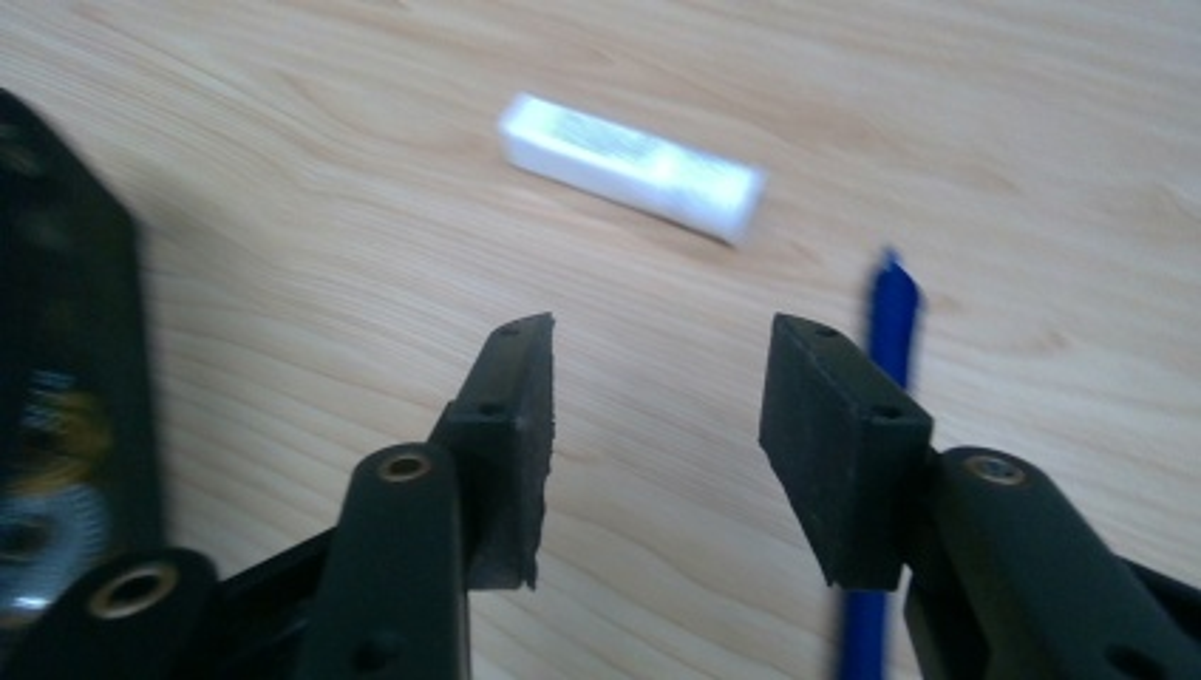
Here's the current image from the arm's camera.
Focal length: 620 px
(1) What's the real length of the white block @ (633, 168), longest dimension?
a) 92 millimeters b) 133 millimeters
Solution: a
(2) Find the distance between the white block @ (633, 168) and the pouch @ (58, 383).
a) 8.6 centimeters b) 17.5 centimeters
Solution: b
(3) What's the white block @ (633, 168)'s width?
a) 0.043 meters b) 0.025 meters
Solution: b
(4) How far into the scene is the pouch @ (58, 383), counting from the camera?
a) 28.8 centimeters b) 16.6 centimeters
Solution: b
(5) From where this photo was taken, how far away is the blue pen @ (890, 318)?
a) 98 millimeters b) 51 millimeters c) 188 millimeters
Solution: c
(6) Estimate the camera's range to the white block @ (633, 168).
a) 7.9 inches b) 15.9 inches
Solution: a
